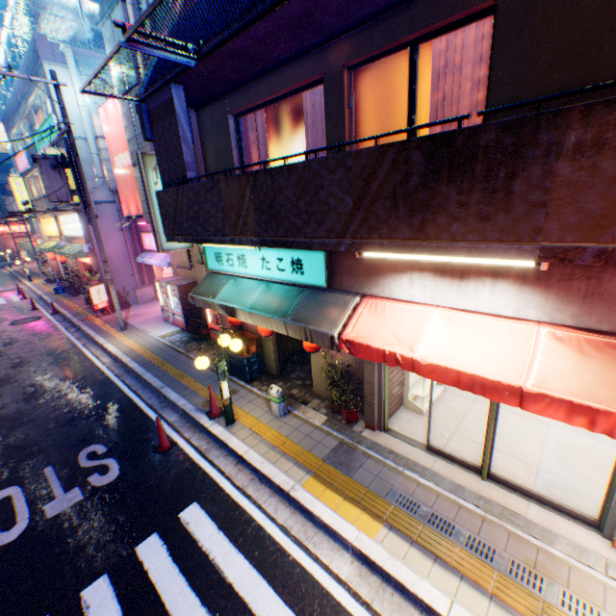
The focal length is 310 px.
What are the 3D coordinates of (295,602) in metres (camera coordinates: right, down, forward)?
(-0.17, 3.95, 4.14)

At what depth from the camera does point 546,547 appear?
14.3 ft

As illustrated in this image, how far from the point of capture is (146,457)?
6816 millimetres

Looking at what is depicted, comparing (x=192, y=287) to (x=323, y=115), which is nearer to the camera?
(x=323, y=115)

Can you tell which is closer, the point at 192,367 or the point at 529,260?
the point at 529,260

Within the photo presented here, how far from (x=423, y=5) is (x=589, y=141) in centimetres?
312

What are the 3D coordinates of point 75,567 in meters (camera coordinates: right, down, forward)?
(-3.58, 3.99, 4.74)

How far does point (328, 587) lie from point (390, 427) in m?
3.25

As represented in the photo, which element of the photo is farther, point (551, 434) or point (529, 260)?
point (551, 434)

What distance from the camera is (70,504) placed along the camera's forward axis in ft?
19.0

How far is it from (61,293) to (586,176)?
28240 mm

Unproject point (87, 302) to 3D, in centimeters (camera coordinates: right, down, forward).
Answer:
(-1356, -32, 1891)

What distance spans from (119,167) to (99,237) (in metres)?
4.73

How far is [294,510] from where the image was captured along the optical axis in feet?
17.6

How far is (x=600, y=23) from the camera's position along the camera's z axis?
3027 mm

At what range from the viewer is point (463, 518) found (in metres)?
4.84

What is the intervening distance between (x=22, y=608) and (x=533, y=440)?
29.2 feet

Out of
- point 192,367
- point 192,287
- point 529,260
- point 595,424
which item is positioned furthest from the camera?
point 192,287

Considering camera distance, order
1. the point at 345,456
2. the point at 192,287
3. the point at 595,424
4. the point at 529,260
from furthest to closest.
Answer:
the point at 192,287
the point at 345,456
the point at 595,424
the point at 529,260

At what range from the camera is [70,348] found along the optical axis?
13.0 meters

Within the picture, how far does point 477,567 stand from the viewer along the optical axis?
4180 millimetres

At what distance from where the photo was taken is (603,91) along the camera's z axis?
123 inches

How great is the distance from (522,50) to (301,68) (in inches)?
135
